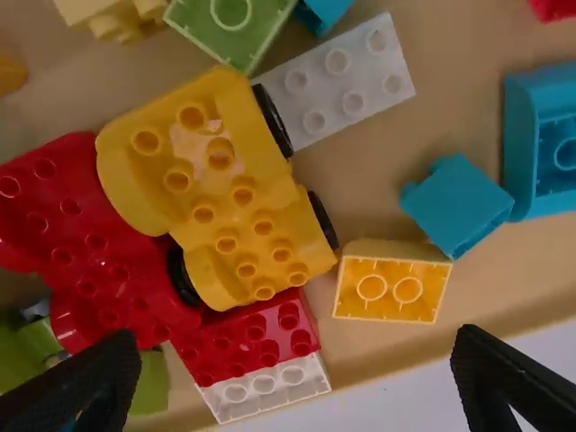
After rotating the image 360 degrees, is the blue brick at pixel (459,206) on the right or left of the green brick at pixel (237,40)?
right

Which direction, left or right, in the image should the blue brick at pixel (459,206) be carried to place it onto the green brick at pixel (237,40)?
left

